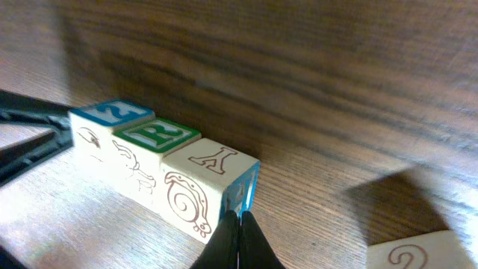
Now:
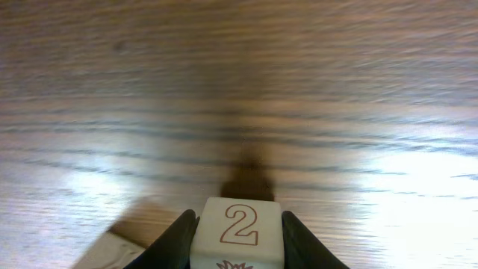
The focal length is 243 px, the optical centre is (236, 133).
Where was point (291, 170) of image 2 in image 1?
[306, 128]
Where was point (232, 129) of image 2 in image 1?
[263, 71]
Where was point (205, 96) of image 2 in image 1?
[247, 32]
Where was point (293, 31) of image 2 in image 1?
out of view
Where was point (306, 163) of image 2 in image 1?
[323, 125]
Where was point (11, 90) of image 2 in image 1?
out of view
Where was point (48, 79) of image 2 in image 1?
out of view
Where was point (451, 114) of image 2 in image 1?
out of view
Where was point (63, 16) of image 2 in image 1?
out of view
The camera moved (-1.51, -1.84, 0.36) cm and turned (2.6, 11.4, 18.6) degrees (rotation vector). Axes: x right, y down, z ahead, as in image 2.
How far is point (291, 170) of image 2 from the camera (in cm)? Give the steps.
In image 1: (306, 128)
Lens distortion: small
With the camera's turn undone = (306, 128) rotated by (-2.6, -11.4, -18.6) degrees = (253, 125)
Disparity in y = 125 - 170 = -45 px
Pixels from centre = 125 - 133 = -8 px
Depth = (focal length * move down - pixels from centre * move ahead) / disparity = (243 * (-1.84) - (-8) * 0.36) / (-45) = (-447.12 - (-2.88)) / (-45) = -444.24 / (-45) = 9.9 cm
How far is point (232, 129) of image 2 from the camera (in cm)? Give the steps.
In image 1: (263, 71)
Lens distortion: small
With the camera's turn undone = (263, 71) rotated by (-2.6, -11.4, -18.6) degrees = (196, 85)
Disparity in y = 85 - 129 = -44 px
Pixels from centre = 85 - 133 = -48 px
Depth = (focal length * move down - pixels from centre * move ahead) / disparity = (243 * (-1.84) - (-48) * 0.36) / (-44) = (-447.12 - (-17.28)) / (-44) = -429.84 / (-44) = 9.8 cm
